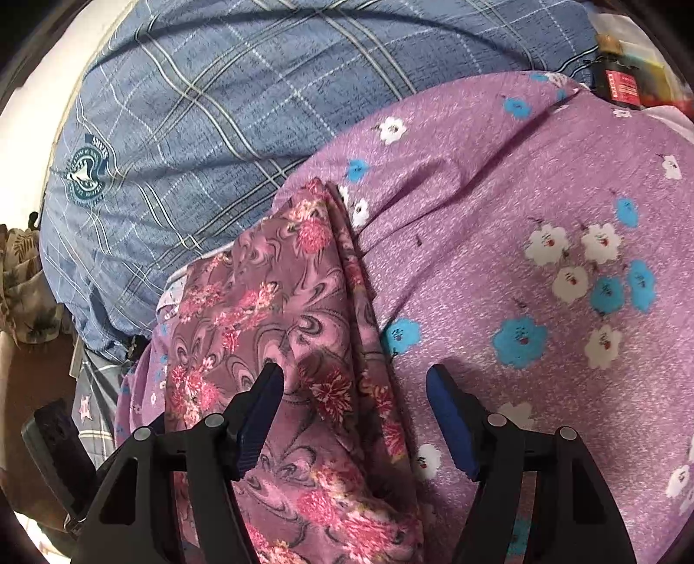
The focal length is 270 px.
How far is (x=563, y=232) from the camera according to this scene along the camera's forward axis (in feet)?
0.35

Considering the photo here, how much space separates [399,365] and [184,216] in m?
0.30

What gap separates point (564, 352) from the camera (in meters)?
0.09

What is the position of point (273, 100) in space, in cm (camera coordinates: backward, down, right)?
(-18.9, -18.1, -7.3)

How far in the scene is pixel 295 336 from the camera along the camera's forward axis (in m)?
0.14

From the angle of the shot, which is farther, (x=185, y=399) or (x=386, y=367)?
(x=185, y=399)

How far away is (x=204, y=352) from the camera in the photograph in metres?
0.18

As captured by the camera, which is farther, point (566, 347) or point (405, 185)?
point (405, 185)

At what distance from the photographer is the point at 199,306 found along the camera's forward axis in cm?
22.7

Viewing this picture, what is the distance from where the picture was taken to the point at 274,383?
0.10 meters

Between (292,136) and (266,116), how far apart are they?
0.114 ft

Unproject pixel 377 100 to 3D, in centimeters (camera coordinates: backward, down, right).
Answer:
(-18.5, -17.1, 2.1)

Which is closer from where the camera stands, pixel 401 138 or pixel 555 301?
pixel 555 301

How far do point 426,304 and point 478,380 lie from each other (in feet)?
0.16

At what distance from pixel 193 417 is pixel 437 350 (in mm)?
181

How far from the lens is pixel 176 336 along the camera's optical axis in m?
0.21

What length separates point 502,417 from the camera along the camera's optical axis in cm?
7.1

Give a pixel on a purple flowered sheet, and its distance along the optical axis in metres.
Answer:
(542, 182), 0.122 metres
